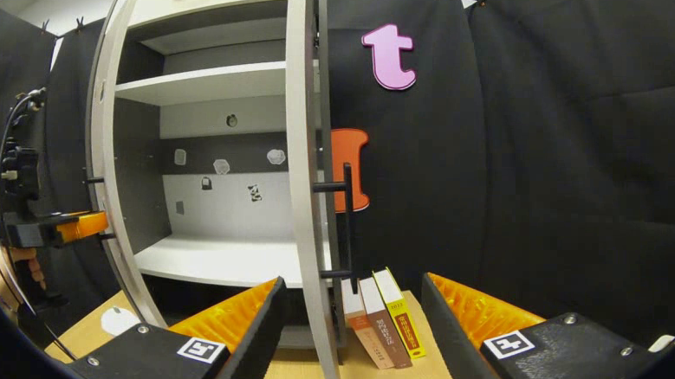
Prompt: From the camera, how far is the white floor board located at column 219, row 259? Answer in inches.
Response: 24.1 in

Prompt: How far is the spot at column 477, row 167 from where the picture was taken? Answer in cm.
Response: 99.0 cm

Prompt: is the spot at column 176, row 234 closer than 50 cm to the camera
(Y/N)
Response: N

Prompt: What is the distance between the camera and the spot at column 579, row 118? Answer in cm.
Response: 55.4 cm

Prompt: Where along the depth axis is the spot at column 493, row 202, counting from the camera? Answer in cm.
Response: 101.9 cm

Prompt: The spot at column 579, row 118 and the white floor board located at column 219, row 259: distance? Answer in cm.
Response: 107.7 cm

